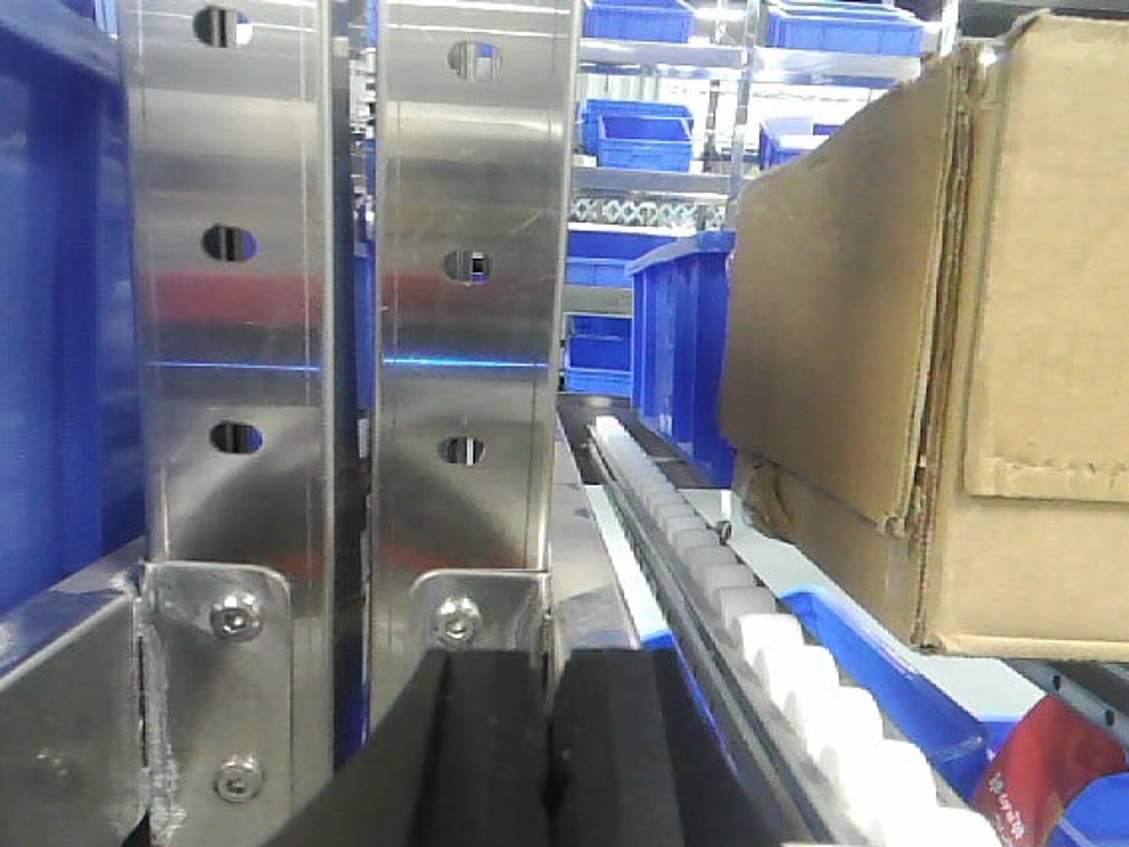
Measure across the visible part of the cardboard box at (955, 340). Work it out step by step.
True size ~ 18.4 cm
Opposite edges: (955, 54), (955, 651)
Apparent size = 651 - 54 = 597 px
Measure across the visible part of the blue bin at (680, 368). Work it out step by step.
True size ~ 18.1 cm
Opposite edges: (680, 449), (681, 239)
Apparent size = sqrt((681 - 680)**2 + (449 - 239)**2) = 210 px
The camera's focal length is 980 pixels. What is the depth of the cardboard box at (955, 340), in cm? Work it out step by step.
Depth = focal length * true size / apparent size = 980 * 18.4 / 597 = 30.2 cm
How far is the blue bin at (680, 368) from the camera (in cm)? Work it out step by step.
Depth = focal length * true size / apparent size = 980 * 18.1 / 210 = 84.5 cm
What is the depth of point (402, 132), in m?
0.233
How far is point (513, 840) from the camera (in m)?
0.081
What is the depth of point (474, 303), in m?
0.250
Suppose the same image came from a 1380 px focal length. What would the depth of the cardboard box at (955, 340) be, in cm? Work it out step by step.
Depth = focal length * true size / apparent size = 1380 * 18.4 / 597 = 42.5 cm
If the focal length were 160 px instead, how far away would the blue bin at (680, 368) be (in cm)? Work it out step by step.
Depth = focal length * true size / apparent size = 160 * 18.1 / 210 = 13.8 cm
